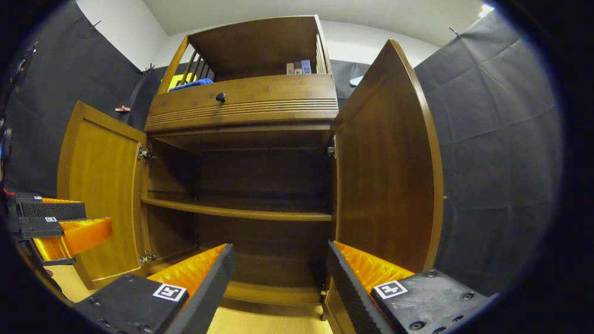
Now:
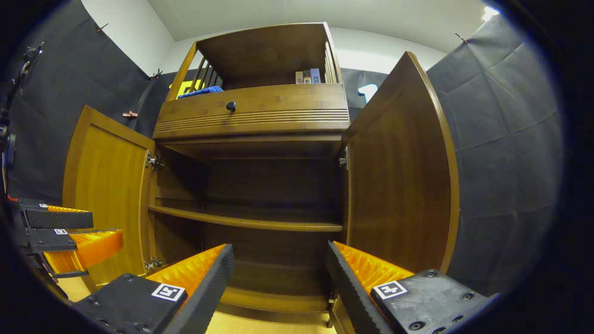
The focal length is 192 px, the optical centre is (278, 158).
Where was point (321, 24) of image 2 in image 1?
[312, 17]
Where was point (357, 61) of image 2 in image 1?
[350, 54]
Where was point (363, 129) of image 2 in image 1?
[350, 118]
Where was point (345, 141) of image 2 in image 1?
[333, 130]
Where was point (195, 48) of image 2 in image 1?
[186, 42]
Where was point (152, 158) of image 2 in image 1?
[144, 151]
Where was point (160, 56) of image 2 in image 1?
[152, 51]
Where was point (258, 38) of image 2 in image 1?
[249, 31]
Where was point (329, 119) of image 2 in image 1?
[317, 108]
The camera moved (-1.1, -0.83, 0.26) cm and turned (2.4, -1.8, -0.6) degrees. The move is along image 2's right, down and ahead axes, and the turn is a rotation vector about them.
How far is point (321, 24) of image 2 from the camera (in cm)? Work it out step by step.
Same point in image 1: (312, 17)
Lens distortion: too large to triangulate
Depth by eye ≈ 59.1 cm
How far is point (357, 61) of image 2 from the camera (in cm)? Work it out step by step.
Same point in image 1: (350, 54)
Lens distortion: too large to triangulate
Depth by eye ≈ 165.0 cm
